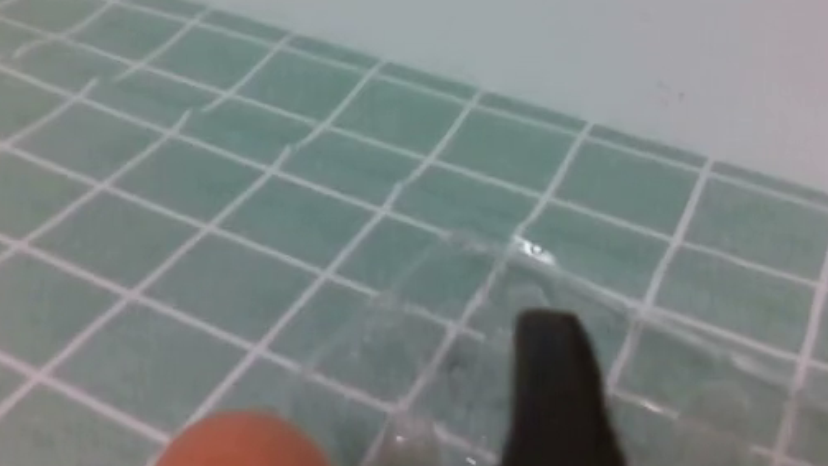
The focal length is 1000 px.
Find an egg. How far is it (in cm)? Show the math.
Pixel: (244, 455)
Edges: (165, 450), (321, 450)
Size in pixels = 321 − 165 = 156 px
Physical size ≈ 3.4 cm
Depth = focal length × physical size ÷ size in pixels = 1000 × 3.4 ÷ 156 = 21.8 cm
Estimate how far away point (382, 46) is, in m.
0.43
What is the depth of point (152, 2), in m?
0.48
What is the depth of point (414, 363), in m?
0.29
